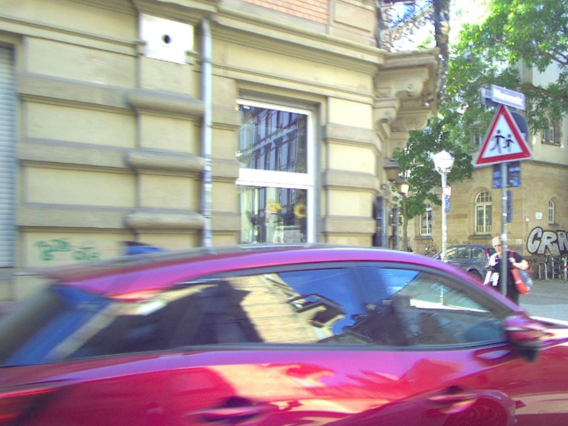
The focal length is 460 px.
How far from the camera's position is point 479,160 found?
595 cm

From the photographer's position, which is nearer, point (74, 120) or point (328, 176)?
point (74, 120)

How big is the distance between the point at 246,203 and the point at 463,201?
40.5 feet

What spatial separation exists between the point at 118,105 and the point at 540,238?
20.6 metres

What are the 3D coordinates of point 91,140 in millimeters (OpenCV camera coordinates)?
(-2139, -776, 5397)

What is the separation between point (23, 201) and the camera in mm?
5064

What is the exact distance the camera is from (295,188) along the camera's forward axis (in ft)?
23.9

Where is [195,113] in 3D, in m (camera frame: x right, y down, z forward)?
(-1.08, -1.16, 5.82)

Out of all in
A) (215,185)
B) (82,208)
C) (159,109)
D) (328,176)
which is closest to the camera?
(82,208)

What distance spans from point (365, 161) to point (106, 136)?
3.68 meters

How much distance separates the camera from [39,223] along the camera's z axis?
5.07 metres

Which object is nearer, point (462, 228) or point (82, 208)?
point (82, 208)

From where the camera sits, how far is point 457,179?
77.0 feet

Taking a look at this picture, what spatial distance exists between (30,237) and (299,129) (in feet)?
14.0

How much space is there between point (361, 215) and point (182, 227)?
2.78m

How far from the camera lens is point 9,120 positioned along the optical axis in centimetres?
533

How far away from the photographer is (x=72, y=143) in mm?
5212

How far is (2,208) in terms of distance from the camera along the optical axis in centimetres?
522

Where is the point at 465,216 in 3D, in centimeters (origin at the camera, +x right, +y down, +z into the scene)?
(932, 16, 2279)

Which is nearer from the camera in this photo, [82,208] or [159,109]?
[82,208]

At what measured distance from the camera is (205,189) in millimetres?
5850

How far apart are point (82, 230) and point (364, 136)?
13.5ft

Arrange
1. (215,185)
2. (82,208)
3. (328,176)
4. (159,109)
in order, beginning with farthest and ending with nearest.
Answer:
(328,176), (215,185), (159,109), (82,208)
